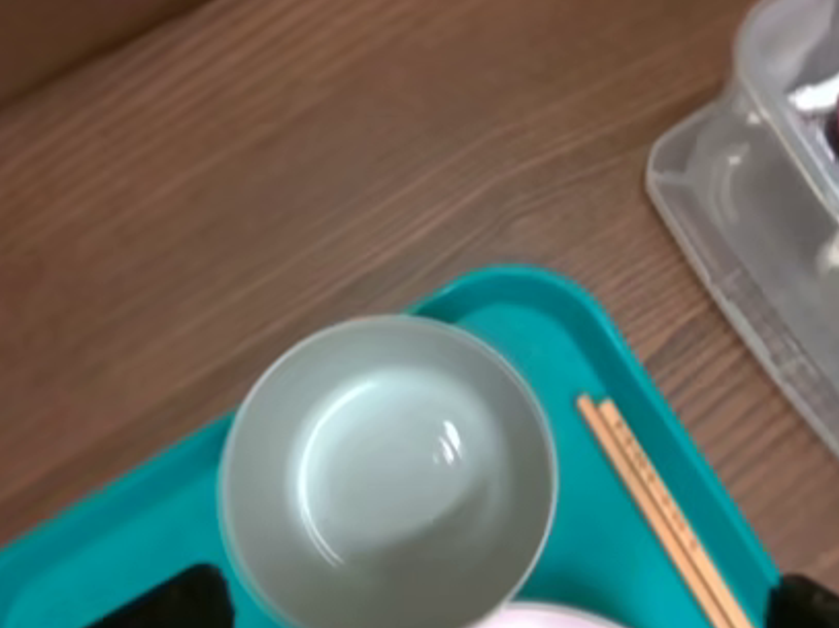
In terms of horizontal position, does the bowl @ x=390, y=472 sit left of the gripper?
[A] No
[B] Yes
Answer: [B] Yes
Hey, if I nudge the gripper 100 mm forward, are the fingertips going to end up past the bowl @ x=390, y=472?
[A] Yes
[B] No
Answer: [B] No
